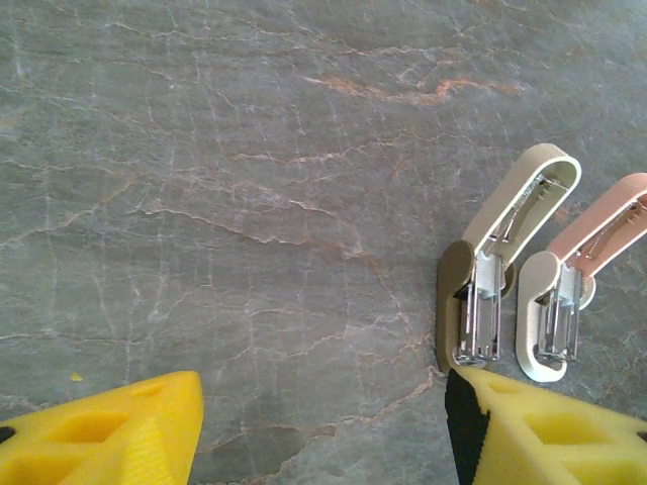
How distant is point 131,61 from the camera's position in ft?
0.610

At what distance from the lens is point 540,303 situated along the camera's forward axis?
8.29 inches

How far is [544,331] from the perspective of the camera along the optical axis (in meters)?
0.203

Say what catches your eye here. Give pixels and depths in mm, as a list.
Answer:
- olive stapler (494, 274): 192 mm
- pink stapler (572, 294): 208 mm

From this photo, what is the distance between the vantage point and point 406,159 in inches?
8.94

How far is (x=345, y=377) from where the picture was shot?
16.9cm

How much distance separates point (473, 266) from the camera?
18.4 centimetres

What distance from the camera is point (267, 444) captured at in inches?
5.86

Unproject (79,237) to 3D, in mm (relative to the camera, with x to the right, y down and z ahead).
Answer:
(-91, -2, 151)

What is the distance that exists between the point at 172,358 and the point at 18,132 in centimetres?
10.9

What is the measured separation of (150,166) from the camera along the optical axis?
0.561ft

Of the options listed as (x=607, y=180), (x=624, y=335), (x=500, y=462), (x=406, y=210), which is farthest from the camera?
(x=607, y=180)

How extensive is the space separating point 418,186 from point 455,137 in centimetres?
5.3

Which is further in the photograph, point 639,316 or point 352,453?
point 639,316

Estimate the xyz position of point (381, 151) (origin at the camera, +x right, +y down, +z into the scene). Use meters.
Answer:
(0.035, -0.052, 0.222)

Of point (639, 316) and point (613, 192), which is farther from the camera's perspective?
point (639, 316)

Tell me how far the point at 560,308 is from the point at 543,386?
4.1cm

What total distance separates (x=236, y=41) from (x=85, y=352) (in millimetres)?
168
